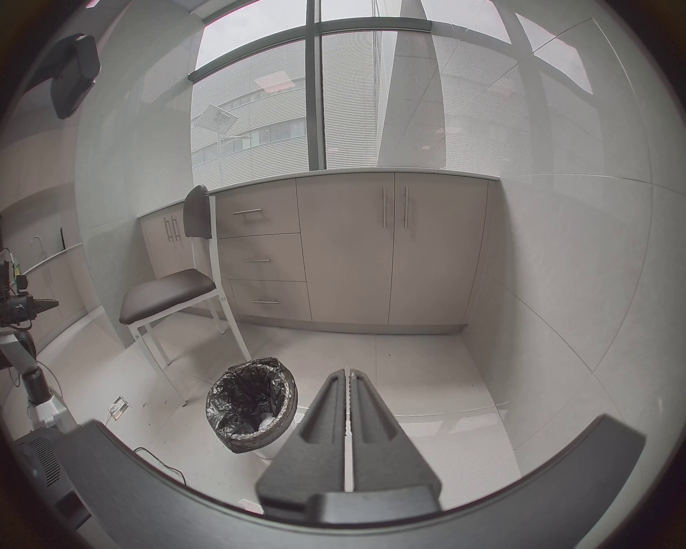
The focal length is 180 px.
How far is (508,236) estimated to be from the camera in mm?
508

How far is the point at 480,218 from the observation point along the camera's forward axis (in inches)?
23.78

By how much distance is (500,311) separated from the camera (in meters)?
0.561

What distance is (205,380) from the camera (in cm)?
65.6

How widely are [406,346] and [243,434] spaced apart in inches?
30.55

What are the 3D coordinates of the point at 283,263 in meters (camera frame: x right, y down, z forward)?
(-0.270, -0.049, 0.811)

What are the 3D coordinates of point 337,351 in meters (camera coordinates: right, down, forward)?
(-0.028, 0.377, 0.861)

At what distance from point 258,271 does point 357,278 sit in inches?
18.63

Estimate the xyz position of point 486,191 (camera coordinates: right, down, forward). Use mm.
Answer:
(548, -319, 561)

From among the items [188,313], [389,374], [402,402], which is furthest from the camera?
[188,313]

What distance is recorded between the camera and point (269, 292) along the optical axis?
2.908 feet

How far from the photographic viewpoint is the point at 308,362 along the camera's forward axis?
2.624 feet

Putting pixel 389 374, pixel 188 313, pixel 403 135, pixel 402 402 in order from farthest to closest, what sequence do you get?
pixel 188 313 → pixel 403 135 → pixel 389 374 → pixel 402 402

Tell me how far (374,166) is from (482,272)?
33.74 inches

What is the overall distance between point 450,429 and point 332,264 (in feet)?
2.532

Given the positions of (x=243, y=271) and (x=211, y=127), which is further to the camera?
(x=211, y=127)

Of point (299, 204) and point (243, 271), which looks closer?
point (299, 204)

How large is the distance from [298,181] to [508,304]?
35.53 inches

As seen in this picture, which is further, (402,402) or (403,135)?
(403,135)

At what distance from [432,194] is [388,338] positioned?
2.336 feet

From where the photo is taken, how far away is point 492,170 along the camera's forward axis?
549 mm

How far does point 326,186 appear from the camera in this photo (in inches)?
25.89

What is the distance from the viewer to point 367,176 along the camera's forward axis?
0.623 m
